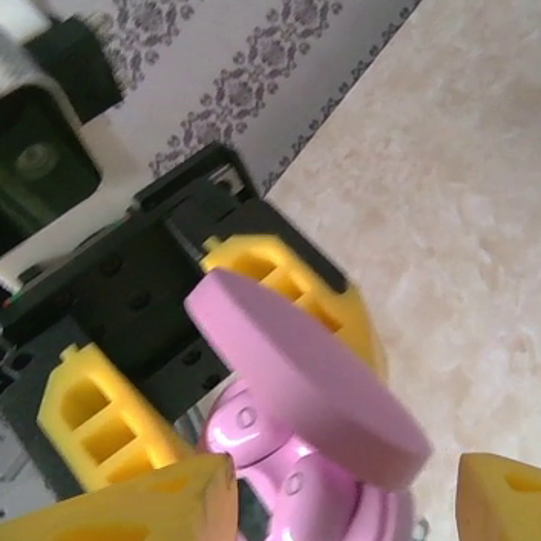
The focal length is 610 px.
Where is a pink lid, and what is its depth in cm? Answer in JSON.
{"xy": [304, 377], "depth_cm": 9.4}
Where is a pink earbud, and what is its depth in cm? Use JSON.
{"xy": [318, 500], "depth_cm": 11.5}
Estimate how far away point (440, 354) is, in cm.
47.4
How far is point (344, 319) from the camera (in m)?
0.148
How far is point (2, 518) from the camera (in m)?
0.416
